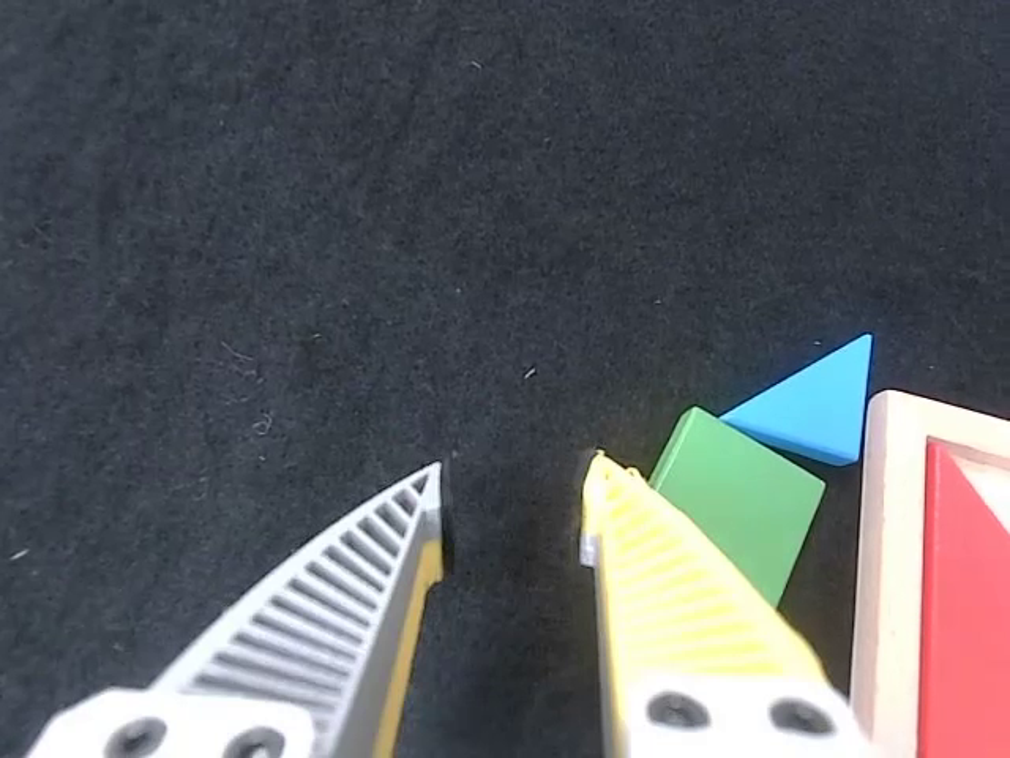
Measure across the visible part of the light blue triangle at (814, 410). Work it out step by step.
Real size ≈ 2.5 cm
Endpoints: (793, 373), (846, 465)
Size in the image = √((846 - 793)² + (465 - 373)²) = 106 px
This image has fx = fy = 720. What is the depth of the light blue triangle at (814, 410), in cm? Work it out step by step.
Distance = focal length · real size / size in the image = 720 · 2.5 / 106 = 17.0 cm
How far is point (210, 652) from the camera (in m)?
0.084
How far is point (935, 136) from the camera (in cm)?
21.1
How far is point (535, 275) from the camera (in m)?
0.182
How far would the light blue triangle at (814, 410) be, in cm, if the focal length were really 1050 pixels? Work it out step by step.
Distance = focal length · real size / size in the image = 1050 · 2.5 / 106 = 24.8 cm
